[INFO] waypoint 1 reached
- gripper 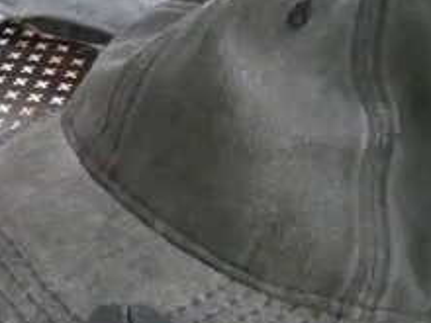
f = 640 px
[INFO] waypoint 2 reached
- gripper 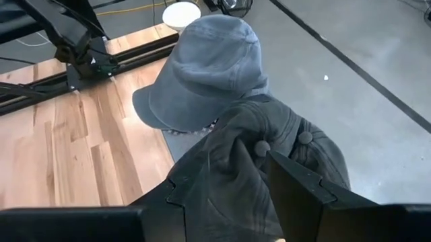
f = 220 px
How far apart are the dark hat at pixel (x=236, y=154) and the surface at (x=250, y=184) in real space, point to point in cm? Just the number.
3.0
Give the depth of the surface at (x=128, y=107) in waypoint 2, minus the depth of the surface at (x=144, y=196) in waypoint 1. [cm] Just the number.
39.8
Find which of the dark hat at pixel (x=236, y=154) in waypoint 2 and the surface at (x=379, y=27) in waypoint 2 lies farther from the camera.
surface at (x=379, y=27) in waypoint 2
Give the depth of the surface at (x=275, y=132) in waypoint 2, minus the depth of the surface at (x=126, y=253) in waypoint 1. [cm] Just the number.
4.8
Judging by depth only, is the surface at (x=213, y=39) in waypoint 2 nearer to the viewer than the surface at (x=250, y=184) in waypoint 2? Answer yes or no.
No.
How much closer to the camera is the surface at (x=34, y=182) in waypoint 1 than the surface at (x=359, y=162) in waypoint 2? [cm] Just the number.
116.7
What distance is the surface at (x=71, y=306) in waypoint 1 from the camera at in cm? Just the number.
16.4
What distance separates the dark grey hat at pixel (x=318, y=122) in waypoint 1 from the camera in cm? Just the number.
19.2
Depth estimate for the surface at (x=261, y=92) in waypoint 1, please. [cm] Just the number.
19.0
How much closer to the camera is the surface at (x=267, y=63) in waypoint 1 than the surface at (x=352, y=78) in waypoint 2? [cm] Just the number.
154.4
